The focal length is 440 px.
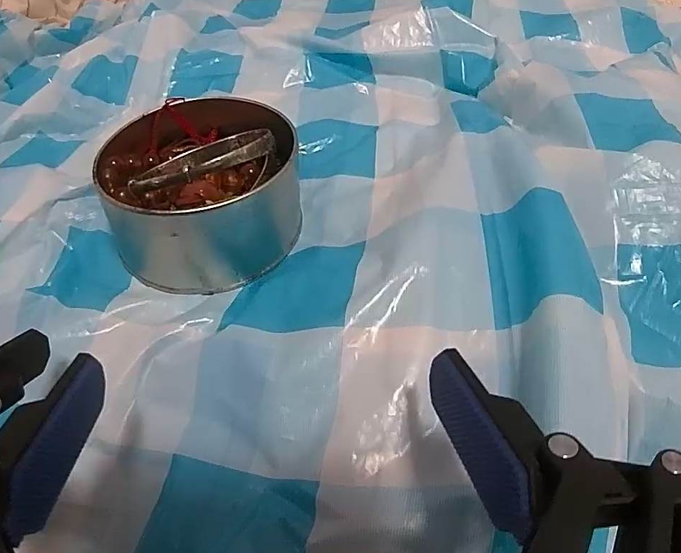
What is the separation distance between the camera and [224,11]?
1.388 feet

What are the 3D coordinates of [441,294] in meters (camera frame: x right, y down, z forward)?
(0.037, 0.007, 0.158)

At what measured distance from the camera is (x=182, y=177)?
0.633 ft

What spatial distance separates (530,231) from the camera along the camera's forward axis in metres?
0.17

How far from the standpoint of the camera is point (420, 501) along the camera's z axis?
0.399ft

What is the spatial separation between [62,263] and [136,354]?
2.95 inches

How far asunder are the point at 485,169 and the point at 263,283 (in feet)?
0.38

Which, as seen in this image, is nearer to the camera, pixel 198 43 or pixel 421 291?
pixel 421 291

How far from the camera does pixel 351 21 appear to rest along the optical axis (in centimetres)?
39.9

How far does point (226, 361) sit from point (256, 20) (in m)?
0.42

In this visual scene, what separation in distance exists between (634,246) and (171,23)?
15.88 inches

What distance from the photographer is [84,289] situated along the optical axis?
0.613ft

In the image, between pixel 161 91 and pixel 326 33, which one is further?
pixel 326 33

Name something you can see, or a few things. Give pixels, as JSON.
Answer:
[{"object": "red string", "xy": [153, 148]}, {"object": "bangle", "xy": [204, 163]}]

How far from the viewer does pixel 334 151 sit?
0.25 m

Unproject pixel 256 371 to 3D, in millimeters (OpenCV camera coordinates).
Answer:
(-29, 35, 154)

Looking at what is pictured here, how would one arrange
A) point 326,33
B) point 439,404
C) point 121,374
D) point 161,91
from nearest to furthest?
point 439,404, point 121,374, point 161,91, point 326,33

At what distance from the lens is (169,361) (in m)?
0.17
